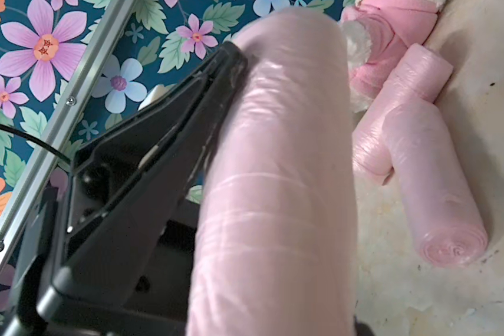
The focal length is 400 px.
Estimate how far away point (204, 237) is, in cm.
9.5
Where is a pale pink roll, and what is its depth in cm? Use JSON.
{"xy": [445, 223], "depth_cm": 26.8}
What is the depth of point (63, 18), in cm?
62.7
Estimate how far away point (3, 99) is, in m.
0.603
